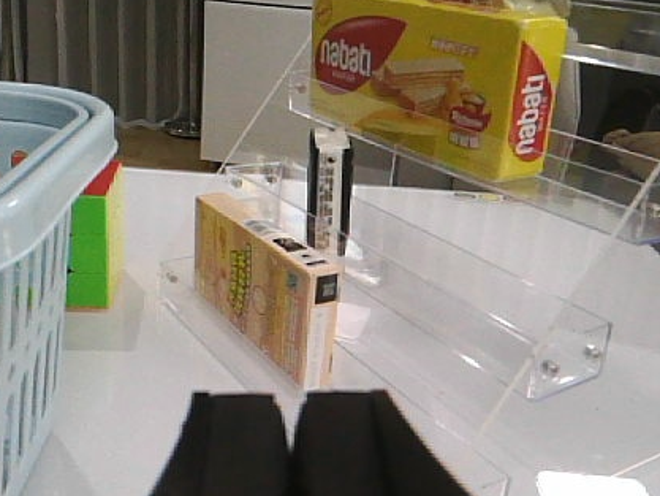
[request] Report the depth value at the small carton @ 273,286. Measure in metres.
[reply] Around 0.489 metres
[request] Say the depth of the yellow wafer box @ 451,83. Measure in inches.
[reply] Around 18.0 inches
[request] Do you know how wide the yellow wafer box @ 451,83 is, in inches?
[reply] Around 3.6 inches
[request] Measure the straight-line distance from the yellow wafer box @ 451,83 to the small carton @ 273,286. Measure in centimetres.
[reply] Around 16.3 centimetres
